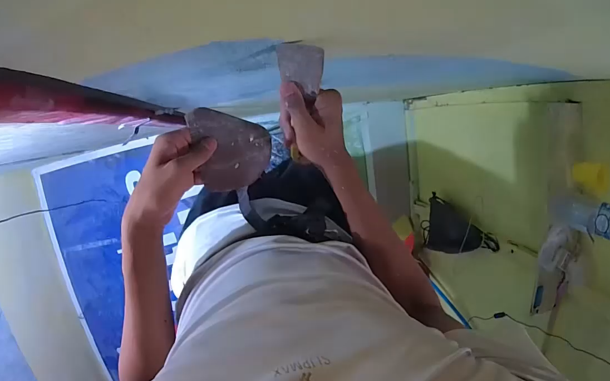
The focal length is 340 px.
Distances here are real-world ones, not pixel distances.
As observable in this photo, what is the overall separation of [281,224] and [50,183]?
2.139 metres

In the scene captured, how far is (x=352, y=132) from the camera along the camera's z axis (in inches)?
77.87

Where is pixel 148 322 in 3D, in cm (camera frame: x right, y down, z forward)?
(-18.1, 15.3, 34.6)

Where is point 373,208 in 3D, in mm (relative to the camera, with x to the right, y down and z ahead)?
(87, 22, 431)

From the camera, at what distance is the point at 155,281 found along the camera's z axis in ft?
1.158

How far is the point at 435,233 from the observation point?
1.725 metres

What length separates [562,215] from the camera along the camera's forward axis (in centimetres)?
83.7

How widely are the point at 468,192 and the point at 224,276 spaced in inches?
56.29

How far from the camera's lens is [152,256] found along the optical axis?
34.6cm

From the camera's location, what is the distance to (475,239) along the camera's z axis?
4.624 ft

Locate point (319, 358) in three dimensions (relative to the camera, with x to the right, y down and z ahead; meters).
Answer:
(0.012, 0.113, 0.211)

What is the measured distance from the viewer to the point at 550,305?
925 millimetres

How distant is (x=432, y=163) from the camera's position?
184.5 cm

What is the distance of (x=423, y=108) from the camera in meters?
1.856
